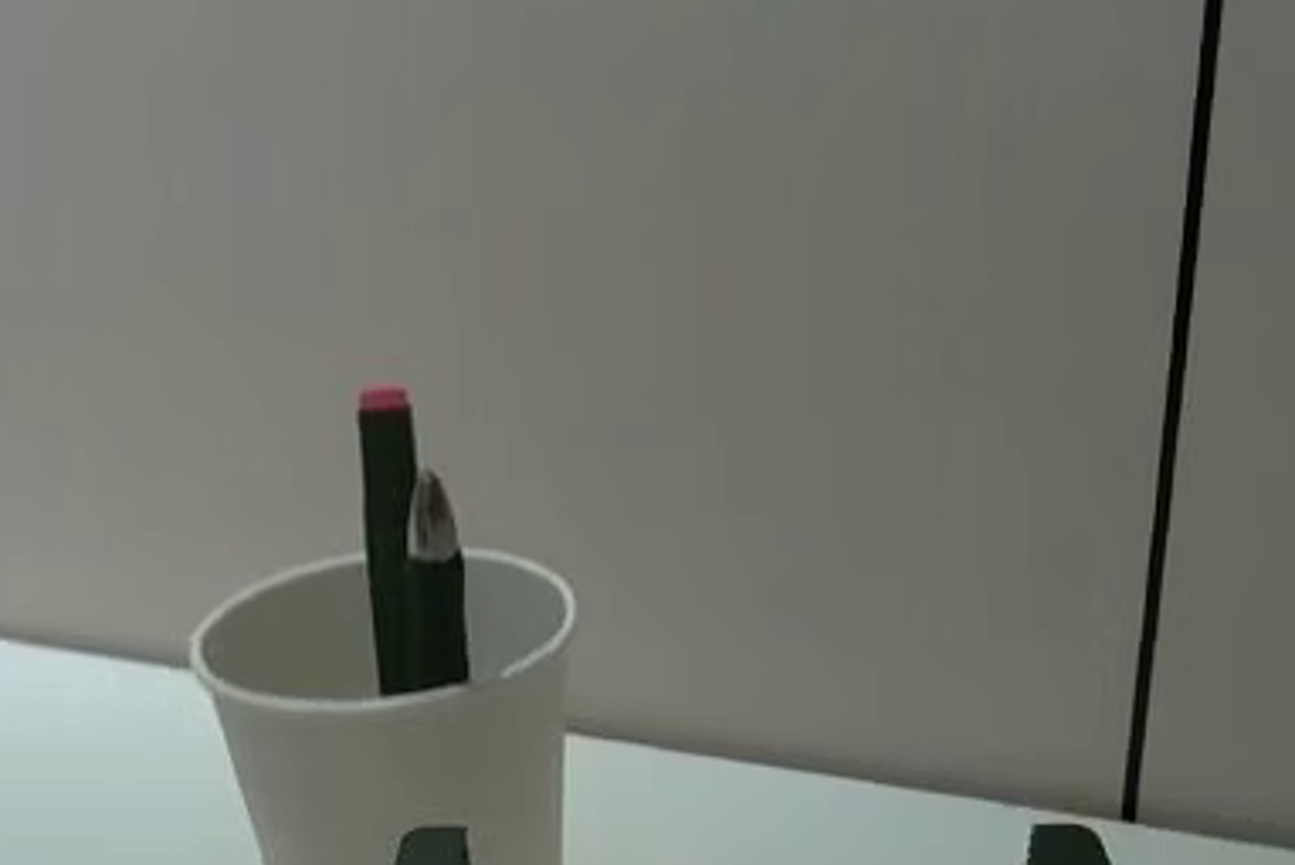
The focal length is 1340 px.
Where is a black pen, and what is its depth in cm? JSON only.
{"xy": [435, 537], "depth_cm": 30.3}
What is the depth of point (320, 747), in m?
0.273
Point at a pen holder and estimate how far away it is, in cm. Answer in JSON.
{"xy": [344, 764], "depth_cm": 27.6}
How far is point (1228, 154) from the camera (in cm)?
34.2
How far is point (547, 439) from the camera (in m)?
0.450
